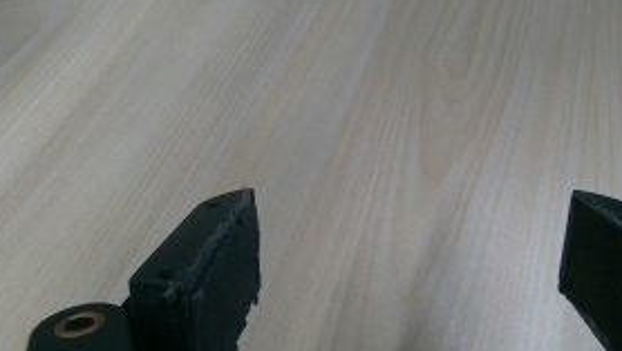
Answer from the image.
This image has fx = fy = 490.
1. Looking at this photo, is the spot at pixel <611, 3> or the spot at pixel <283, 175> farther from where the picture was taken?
spot at pixel <611, 3>
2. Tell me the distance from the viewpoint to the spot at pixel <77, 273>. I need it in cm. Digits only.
14.9
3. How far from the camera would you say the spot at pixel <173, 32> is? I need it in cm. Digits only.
20.2
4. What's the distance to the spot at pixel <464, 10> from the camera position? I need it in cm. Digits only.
21.0
